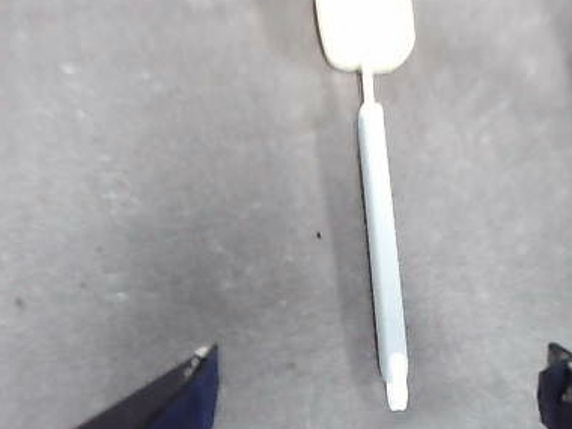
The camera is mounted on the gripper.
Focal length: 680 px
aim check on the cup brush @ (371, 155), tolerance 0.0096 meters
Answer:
no
